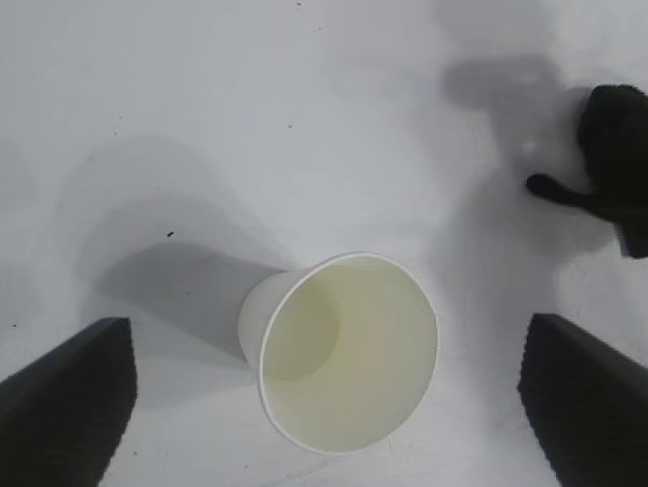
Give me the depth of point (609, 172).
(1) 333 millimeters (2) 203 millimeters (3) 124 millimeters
1
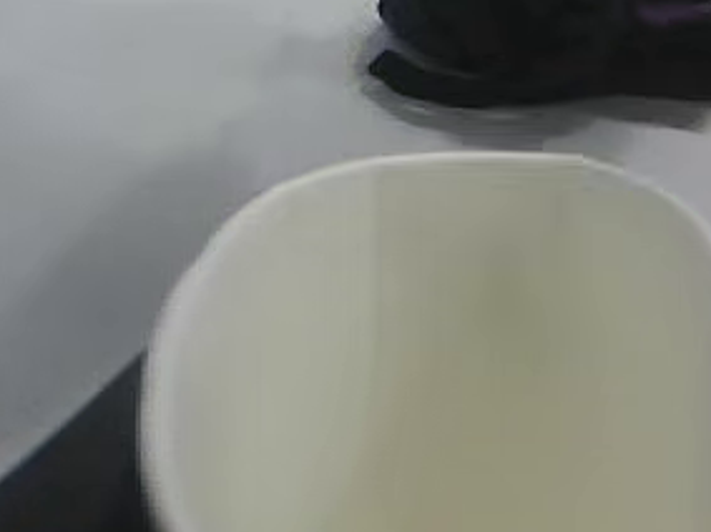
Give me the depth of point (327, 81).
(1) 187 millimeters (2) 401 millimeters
2
